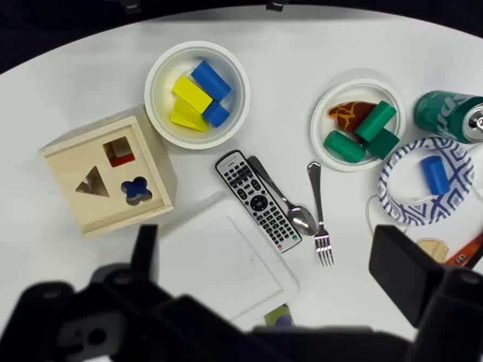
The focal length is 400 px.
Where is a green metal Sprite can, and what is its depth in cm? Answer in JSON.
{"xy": [463, 116], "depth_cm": 52.8}
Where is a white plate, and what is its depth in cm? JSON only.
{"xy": [362, 89], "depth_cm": 62.7}
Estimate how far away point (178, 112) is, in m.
0.621
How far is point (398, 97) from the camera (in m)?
0.624
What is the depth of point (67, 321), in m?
0.102
